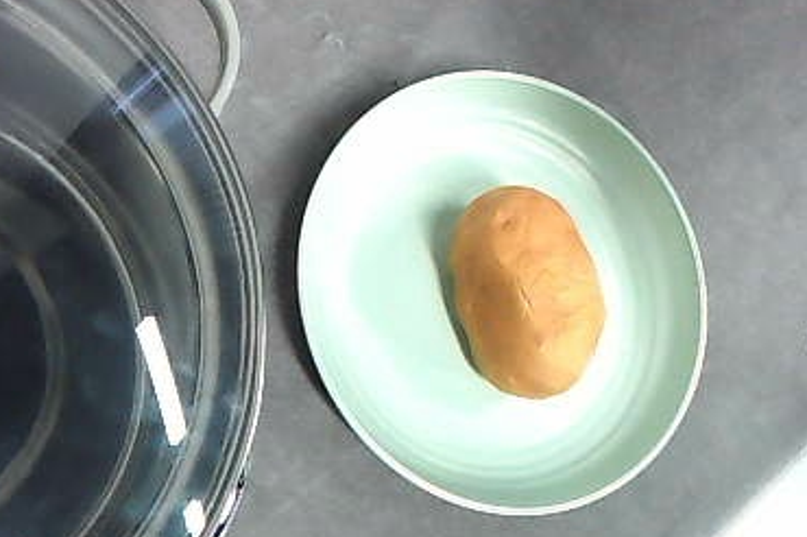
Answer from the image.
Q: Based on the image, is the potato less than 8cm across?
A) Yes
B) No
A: A) Yes
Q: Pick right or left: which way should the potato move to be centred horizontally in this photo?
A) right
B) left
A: B) left
